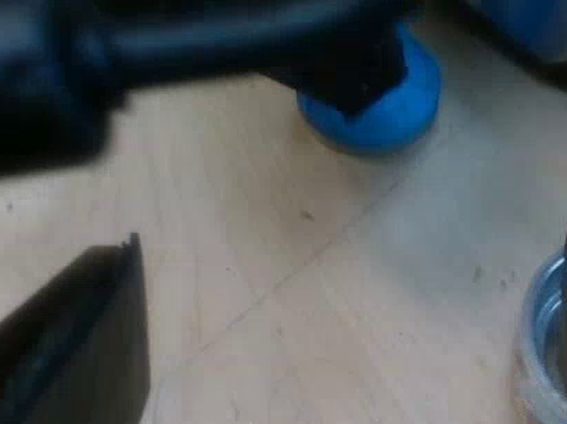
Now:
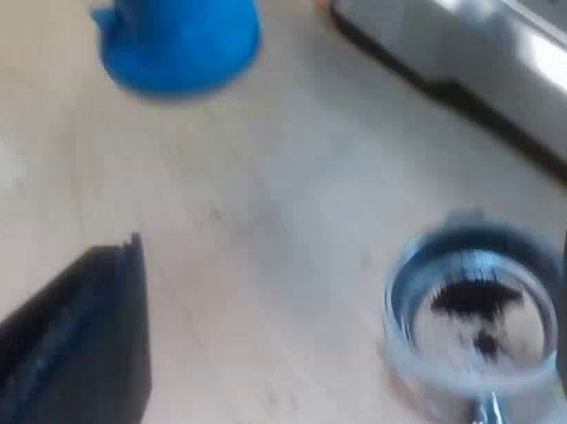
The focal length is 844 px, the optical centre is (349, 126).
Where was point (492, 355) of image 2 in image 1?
out of view
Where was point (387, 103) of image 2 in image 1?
[492, 82]
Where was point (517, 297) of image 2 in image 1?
out of view
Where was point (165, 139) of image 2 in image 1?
[245, 118]
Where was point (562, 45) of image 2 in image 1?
out of view
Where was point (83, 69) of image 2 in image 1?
hidden
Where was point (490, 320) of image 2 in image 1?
out of view
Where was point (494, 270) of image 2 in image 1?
out of view
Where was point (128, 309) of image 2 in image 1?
on the gripper
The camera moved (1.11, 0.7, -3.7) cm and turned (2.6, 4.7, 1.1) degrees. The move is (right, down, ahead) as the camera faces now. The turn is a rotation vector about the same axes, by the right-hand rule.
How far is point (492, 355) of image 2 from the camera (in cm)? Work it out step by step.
Match in image 1: out of view, so can't triangulate
Depth by eye ≈ 26.4 cm
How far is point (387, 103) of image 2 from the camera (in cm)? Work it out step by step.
Match in image 1: (492, 82)
Lens distortion: small
Without the rotation = (492, 82) rotated by (-2.6, -4.7, -1.1) degrees = (421, 119)
Parallax in x = 421 - 387 = 34 px
Pixels from centre = 421 - 349 = 72 px
Depth = (focal length × move right - pixels from centre × move ahead) / parallax = (844 × 1.11 - 72 × (-3.7)) / 34 = (936.84 - (-266.4)) / 34 = 1203.24 / 34 = 35.4 cm
